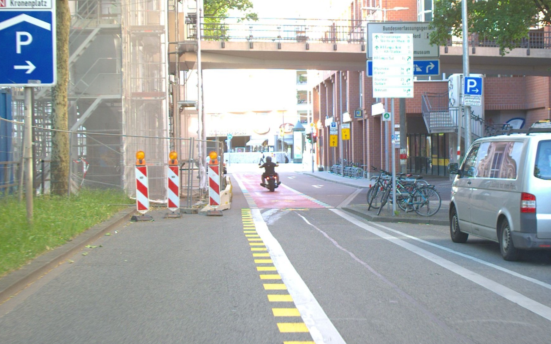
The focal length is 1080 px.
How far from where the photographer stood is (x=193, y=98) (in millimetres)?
41224

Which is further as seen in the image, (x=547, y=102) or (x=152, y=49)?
(x=547, y=102)

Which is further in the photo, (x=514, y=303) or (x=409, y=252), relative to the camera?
(x=409, y=252)

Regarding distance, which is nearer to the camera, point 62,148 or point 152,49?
point 62,148

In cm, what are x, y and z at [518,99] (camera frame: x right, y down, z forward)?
(1215, -362, 5421)

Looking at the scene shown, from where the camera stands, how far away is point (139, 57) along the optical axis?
102 feet

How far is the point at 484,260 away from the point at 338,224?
8.29 metres

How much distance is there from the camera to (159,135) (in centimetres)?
3182

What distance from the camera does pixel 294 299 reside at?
38.0 ft

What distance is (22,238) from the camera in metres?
14.8

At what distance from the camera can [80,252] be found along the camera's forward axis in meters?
16.2

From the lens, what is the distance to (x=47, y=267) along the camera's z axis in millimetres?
13655

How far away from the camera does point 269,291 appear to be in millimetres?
12286

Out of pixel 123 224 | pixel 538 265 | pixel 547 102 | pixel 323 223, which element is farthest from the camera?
pixel 547 102

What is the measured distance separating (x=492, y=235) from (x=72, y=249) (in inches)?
257

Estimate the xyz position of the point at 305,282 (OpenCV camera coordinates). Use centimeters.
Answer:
(36, 132, 1297)

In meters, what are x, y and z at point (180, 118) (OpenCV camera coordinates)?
(-3.49, -1.95, 39.82)

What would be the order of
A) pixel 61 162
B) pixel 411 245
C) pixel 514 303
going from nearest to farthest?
pixel 514 303
pixel 411 245
pixel 61 162

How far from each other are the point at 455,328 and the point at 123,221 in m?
13.9

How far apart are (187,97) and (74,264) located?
2231 cm

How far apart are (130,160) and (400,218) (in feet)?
48.6

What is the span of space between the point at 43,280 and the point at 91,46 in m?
18.7

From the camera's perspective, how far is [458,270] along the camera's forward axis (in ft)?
47.6
